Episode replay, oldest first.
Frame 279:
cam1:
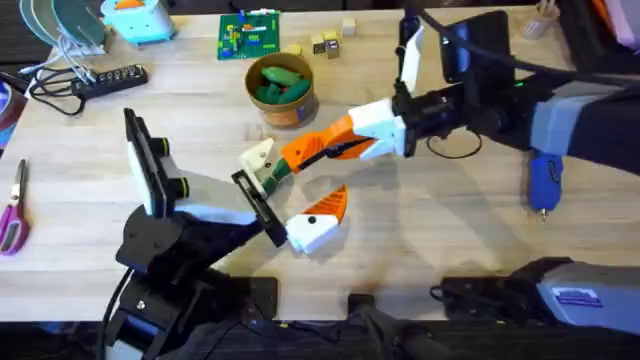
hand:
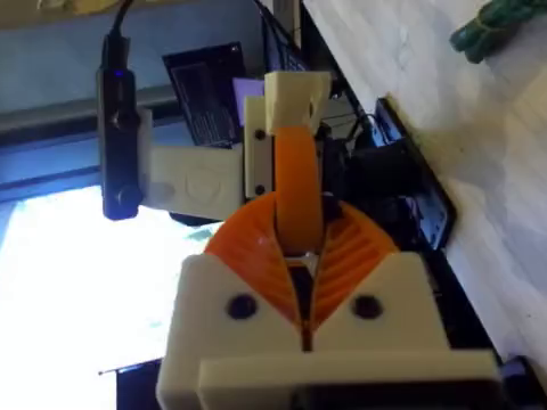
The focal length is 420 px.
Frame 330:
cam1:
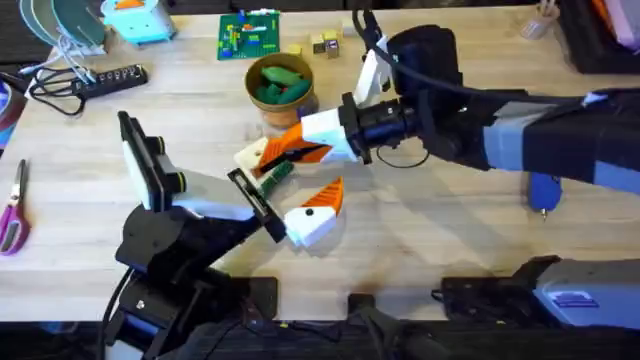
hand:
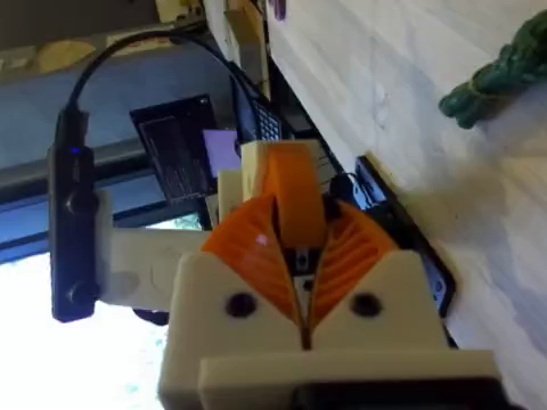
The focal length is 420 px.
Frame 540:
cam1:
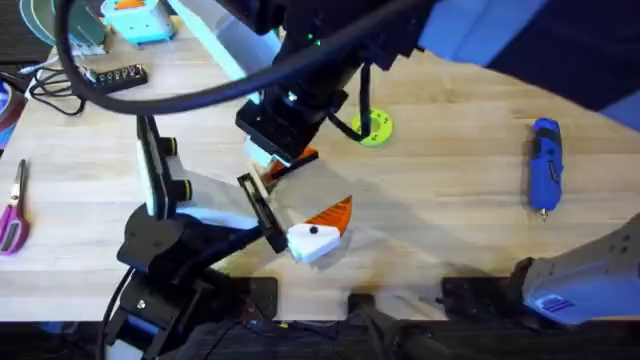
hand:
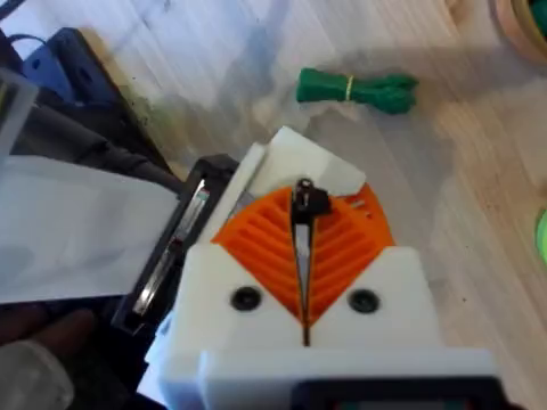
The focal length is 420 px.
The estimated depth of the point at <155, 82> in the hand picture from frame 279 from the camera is 2.9 m.
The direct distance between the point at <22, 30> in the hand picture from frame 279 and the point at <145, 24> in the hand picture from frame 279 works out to 0.7 m.
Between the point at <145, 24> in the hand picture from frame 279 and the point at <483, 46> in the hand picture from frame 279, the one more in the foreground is the point at <483, 46> in the hand picture from frame 279.
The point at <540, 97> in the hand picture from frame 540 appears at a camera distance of 0.3 m.
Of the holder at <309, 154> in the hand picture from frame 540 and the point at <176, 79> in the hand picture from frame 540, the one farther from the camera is the point at <176, 79> in the hand picture from frame 540.
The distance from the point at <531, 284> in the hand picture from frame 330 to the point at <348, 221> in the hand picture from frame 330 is 0.2 m.
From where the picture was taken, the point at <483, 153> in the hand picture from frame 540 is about 0.4 m away.
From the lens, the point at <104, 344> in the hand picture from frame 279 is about 2.6 m away.
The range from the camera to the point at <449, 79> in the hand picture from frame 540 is 0.3 m.
